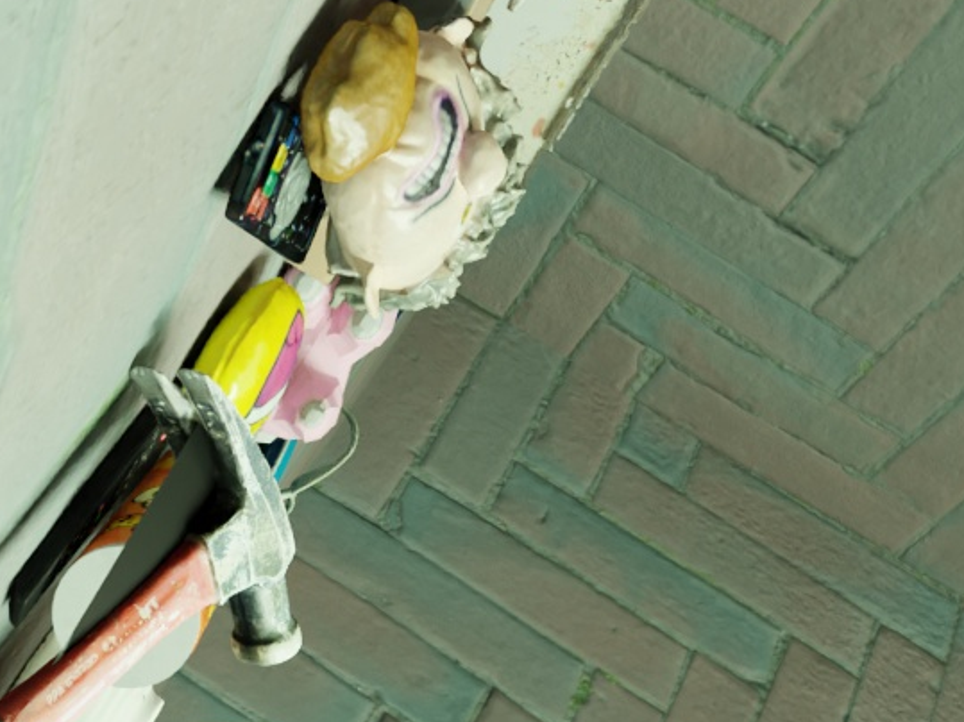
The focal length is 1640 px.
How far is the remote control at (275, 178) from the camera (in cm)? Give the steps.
Edges: (295, 102), (251, 236)
Real span parallel to the image plane ≈ 5.5 cm
Span in pixels = √((295 - 251)² + (236 - 102)²) = 141 px
Distance = focal length × real span / span in pixels = 1640 × 5.5 / 141 = 64.0 cm
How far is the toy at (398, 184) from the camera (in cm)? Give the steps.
Edges: (398, 5), (398, 311)
Real span parallel to the image plane ≈ 11.7 cm
Span in pixels = 311 - 5 = 306 px
Distance = focal length × real span / span in pixels = 1640 × 11.7 / 306 = 62.7 cm
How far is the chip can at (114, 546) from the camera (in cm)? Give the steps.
Edges: (179, 461), (50, 613)
Real span parallel to the image plane ≈ 9.5 cm
Span in pixels = √((179 - 50)² + (613 - 461)²) = 199 px
Distance = focal length × real span / span in pixels = 1640 × 9.5 / 199 = 78.3 cm
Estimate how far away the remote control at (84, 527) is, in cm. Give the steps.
Edges: (161, 421), (8, 617)
Real span parallel to the image plane ≈ 10.7 cm
Span in pixels = √((161 - 8)² + (617 - 421)²) = 249 px
Distance = focal length × real span / span in pixels = 1640 × 10.7 / 249 = 70.5 cm
